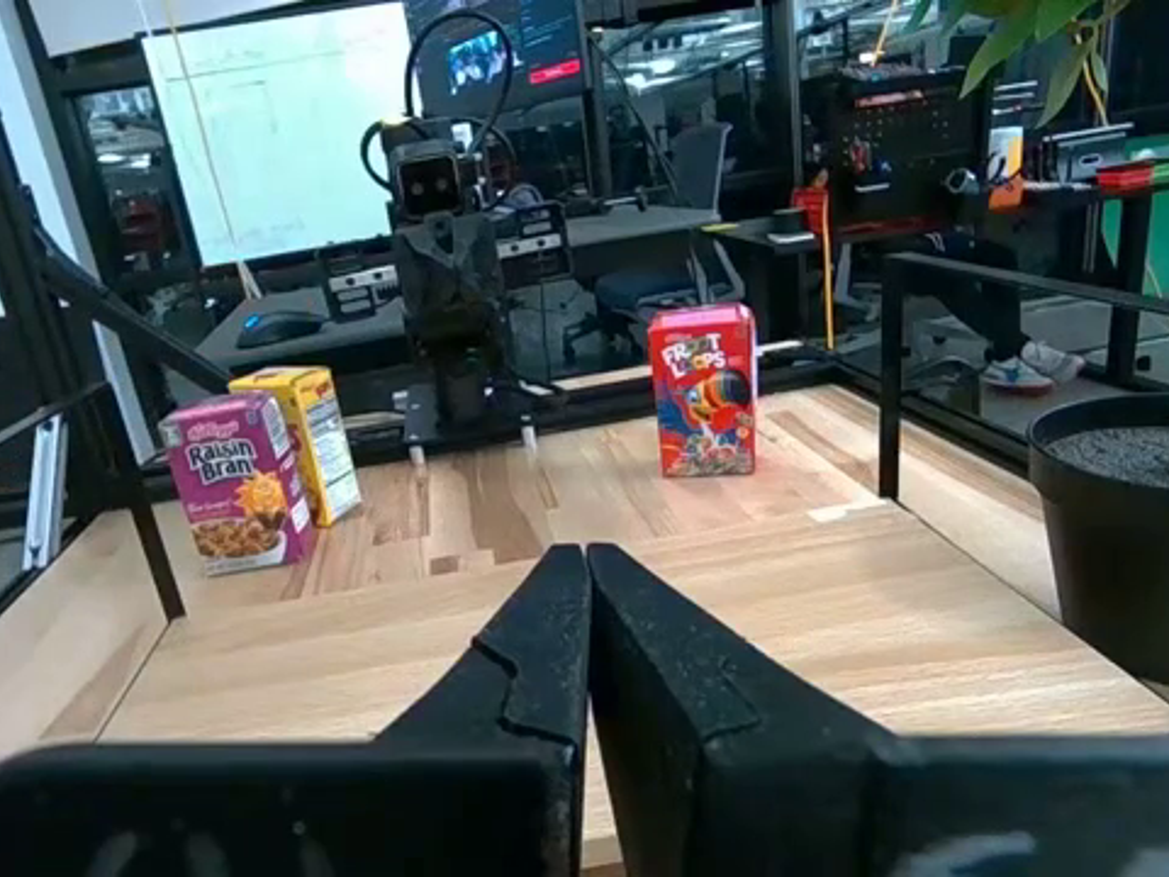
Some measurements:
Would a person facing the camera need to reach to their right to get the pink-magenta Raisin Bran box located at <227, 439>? Yes.
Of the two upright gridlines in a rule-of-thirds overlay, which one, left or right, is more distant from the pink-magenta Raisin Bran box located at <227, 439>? Right.
